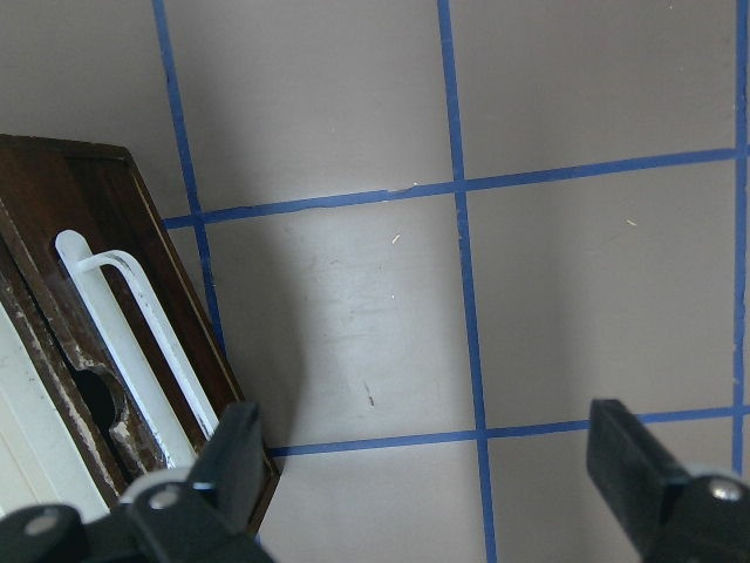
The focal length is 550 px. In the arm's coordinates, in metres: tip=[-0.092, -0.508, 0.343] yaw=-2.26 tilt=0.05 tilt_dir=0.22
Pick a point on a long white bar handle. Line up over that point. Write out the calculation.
Long white bar handle: at (84, 264)
Going straight down, the gripper lands at: (419, 256)
Gap right in the picture ≈ -0.208 m
Gap up in the picture ≈ 0.019 m
Picture right, in the arm's axes = (cos(yaw), sin(yaw)) = (cos(-2.26), sin(-2.26)) = (-0.636, -0.772)
Picture up, in the arm's axes = (-sin(yaw), cos(yaw)) = (0.772, -0.636)
Move = gap right × picture right + gap up × picture up = -0.208 × (-0.636, -0.772) + 0.019 × (0.772, -0.636) = (0.147, 0.148) m
Goal = tip + move = (-0.092, -0.508) + (0.147, 0.148) = (0.055, -0.360) m
Length of the move = √(0.147² + 0.148²) = 0.209 m
Lined up to begin with (within 0.02 m)? 0.209 ≥ 0.02, so no
